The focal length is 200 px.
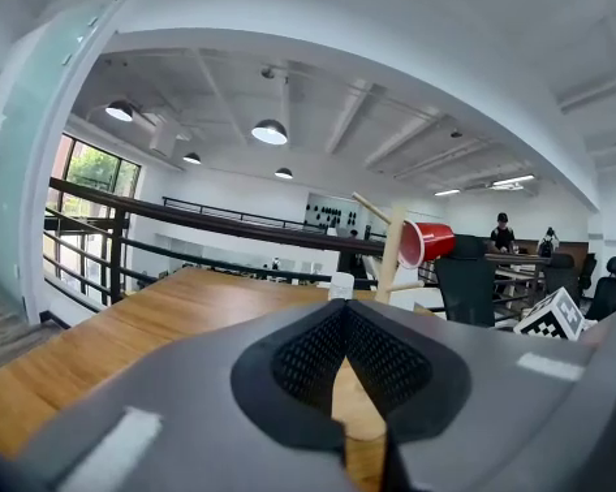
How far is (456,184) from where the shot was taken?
5051 millimetres

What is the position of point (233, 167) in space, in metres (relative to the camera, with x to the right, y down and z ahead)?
(-2.618, -2.590, 6.290)

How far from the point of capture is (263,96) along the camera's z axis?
3.494 metres

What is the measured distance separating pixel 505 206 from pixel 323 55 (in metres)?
6.623

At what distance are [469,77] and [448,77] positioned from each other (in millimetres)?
294

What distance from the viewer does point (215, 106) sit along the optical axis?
3904 mm

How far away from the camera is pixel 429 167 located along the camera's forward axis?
481.0 centimetres

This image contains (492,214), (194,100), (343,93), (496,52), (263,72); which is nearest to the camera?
(496,52)

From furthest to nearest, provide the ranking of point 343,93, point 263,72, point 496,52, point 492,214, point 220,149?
point 220,149, point 492,214, point 343,93, point 263,72, point 496,52

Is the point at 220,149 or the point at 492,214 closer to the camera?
the point at 492,214

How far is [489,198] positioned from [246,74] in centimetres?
745.6

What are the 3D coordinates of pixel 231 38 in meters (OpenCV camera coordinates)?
(-0.587, -1.299, 0.830)

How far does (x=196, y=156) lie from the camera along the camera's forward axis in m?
5.098

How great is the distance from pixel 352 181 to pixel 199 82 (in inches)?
216.71

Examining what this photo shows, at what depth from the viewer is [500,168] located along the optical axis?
350.6cm

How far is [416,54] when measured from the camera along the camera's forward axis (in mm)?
838

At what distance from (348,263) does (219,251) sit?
7.539m

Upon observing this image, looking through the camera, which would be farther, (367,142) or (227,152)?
(227,152)

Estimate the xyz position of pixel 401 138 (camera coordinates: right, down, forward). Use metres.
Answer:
(2.275, -2.620, 3.968)

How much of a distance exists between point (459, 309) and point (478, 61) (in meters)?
2.133

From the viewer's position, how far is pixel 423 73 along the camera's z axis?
2.829ft

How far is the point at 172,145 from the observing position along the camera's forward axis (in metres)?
3.703
